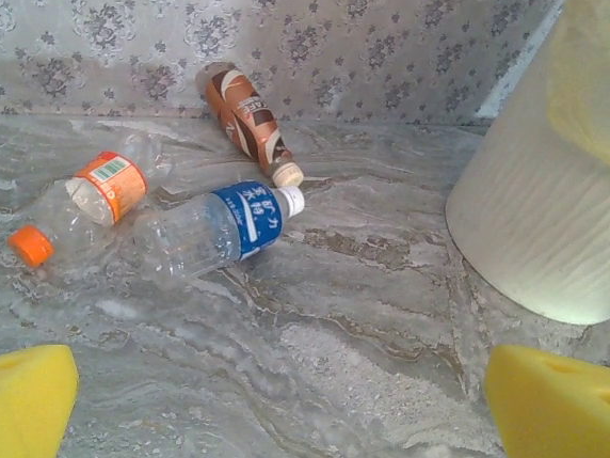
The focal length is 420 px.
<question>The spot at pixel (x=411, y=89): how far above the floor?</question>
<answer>43 mm</answer>
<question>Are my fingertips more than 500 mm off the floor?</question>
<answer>no</answer>
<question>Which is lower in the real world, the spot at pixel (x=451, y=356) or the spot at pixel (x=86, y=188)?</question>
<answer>the spot at pixel (x=451, y=356)</answer>
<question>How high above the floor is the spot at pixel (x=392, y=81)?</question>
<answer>55 mm</answer>
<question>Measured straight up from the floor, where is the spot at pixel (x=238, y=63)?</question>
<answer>66 mm</answer>
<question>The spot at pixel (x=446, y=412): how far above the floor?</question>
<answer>0 mm</answer>
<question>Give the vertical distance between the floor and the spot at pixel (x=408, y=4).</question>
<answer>163 mm</answer>
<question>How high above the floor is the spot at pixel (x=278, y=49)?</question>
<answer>87 mm</answer>
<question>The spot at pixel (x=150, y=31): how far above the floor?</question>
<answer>96 mm</answer>
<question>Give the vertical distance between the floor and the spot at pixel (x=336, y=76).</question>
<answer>57 mm</answer>
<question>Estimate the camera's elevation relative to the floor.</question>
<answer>318 mm</answer>
